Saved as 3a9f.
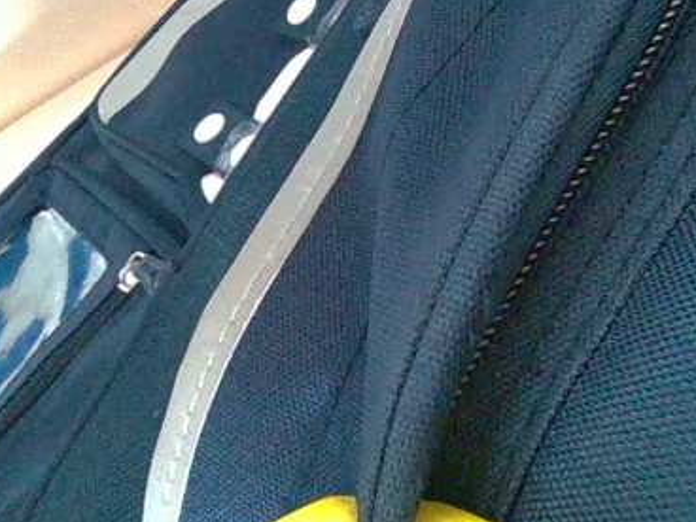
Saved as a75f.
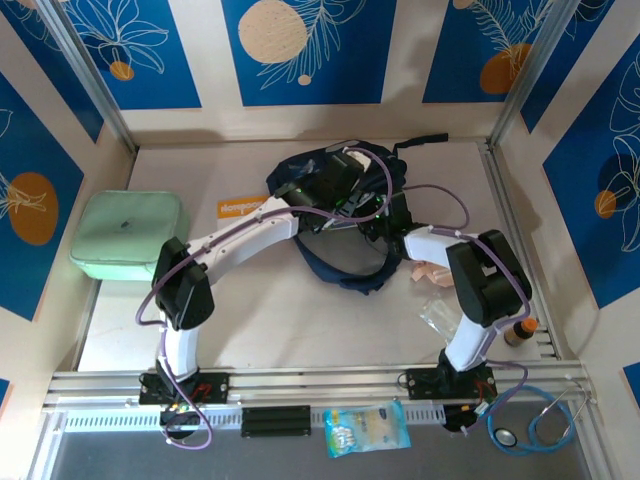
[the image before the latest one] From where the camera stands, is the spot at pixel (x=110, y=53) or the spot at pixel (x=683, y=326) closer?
spot at pixel (x=683, y=326)

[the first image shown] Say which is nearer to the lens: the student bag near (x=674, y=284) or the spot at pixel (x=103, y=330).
student bag near (x=674, y=284)

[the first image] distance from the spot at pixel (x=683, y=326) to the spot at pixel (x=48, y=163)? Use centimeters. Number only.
31.1

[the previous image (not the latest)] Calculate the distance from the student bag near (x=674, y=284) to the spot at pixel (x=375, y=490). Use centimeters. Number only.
4.2

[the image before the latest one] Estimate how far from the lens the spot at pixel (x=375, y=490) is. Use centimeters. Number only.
8.1

